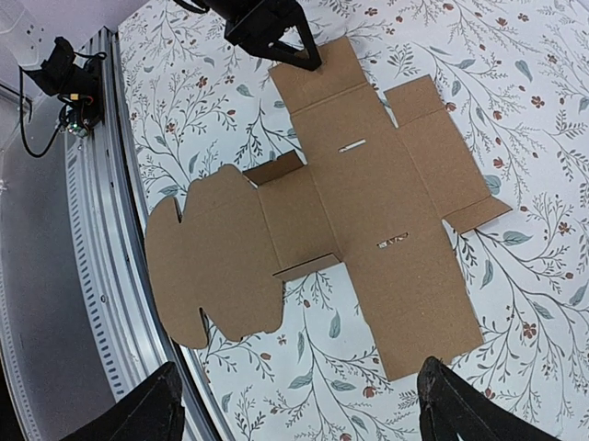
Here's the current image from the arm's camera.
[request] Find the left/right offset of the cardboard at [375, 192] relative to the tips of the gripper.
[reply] right: 0.077 meters
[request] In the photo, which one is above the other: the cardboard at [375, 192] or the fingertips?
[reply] the cardboard at [375, 192]
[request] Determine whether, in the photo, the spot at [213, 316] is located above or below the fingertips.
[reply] above
